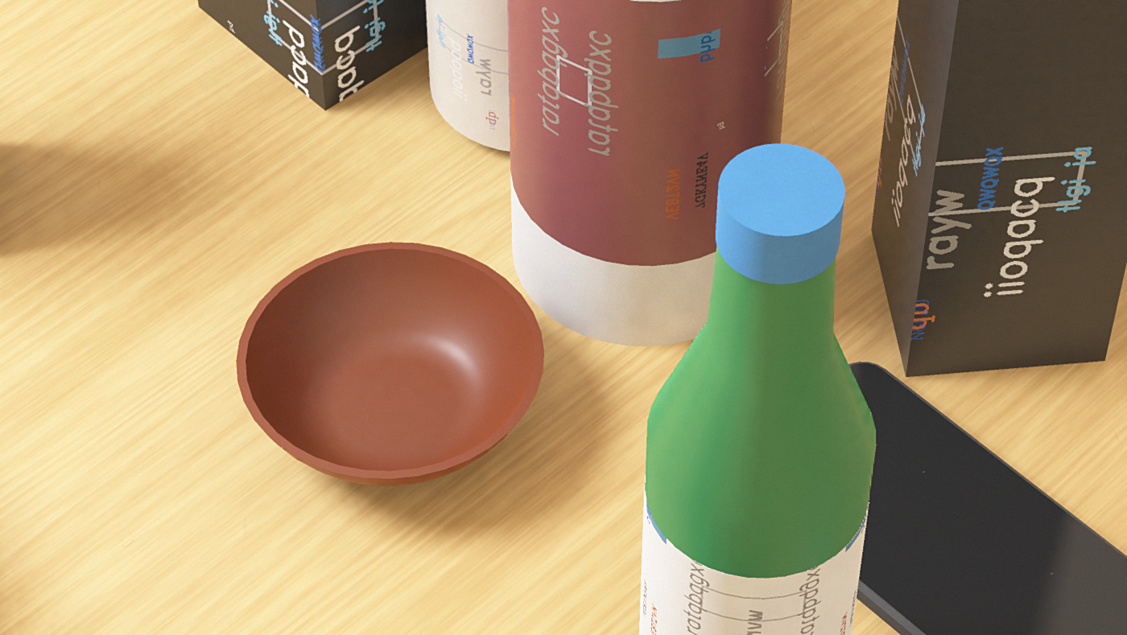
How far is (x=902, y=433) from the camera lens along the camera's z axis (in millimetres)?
922

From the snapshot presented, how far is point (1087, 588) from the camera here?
883 millimetres

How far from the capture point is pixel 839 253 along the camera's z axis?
98.3 cm

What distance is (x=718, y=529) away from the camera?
74.3 centimetres

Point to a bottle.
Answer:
(761, 425)

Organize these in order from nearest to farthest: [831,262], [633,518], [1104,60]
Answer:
[831,262] < [1104,60] < [633,518]

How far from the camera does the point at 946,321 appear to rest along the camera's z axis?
0.927 meters

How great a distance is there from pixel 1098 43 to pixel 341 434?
26.9 cm

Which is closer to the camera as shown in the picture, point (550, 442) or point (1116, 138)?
point (1116, 138)

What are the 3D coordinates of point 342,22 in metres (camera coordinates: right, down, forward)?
(-0.077, -0.102, 1.003)

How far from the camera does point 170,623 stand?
0.884m

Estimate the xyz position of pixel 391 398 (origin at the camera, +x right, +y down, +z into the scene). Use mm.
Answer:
(-56, 26, 937)

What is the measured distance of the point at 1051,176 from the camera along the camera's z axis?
0.880 metres

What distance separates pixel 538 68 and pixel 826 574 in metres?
0.201

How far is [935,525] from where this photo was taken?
89.8cm

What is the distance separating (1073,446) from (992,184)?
101 mm

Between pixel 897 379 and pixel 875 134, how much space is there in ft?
0.388
